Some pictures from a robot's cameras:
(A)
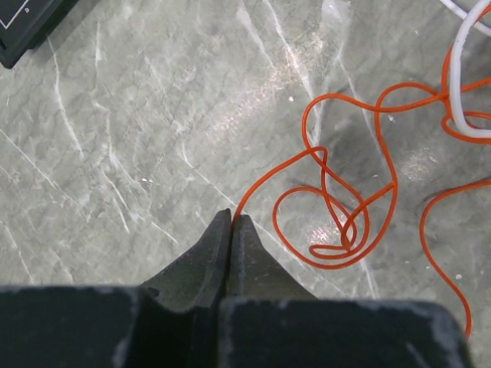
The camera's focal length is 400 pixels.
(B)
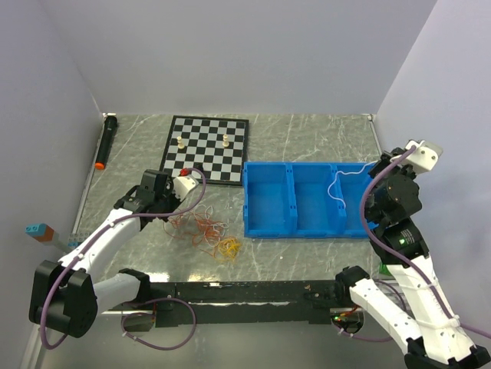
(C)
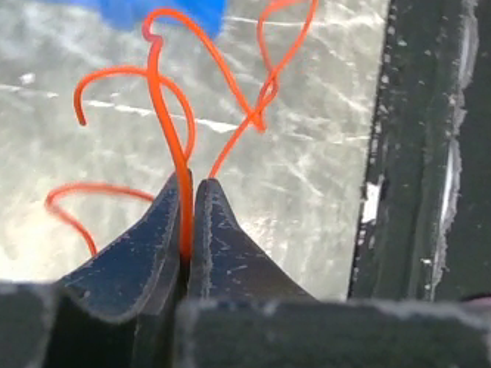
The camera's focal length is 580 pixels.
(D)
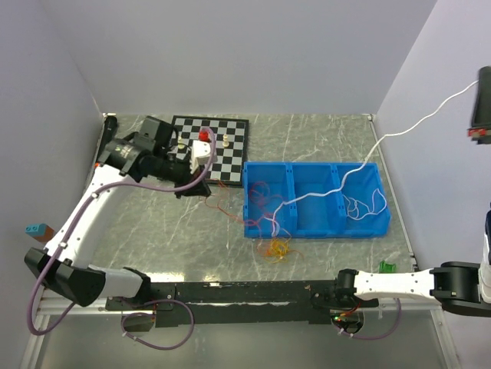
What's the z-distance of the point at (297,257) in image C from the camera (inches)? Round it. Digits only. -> 17
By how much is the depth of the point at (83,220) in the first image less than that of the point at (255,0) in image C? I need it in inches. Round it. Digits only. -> 6
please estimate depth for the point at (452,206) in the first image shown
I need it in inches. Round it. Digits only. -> 8
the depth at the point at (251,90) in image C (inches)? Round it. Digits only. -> 17
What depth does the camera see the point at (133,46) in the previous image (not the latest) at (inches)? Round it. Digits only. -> 16
